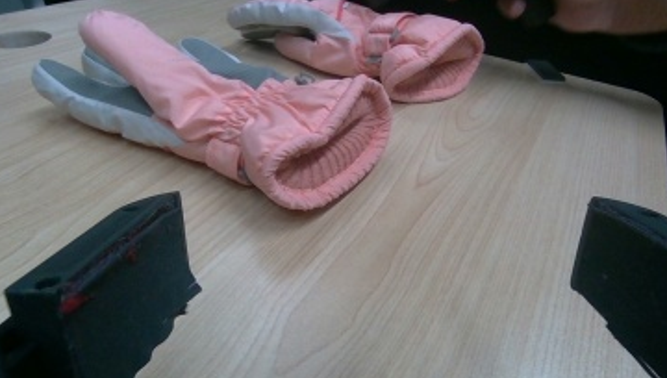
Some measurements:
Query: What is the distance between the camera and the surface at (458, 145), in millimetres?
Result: 259 millimetres.
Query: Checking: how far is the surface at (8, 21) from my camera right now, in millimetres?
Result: 409 millimetres.
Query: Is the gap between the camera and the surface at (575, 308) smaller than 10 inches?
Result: Yes.
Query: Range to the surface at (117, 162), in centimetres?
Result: 22.9 centimetres.
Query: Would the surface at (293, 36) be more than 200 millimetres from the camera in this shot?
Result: Yes.
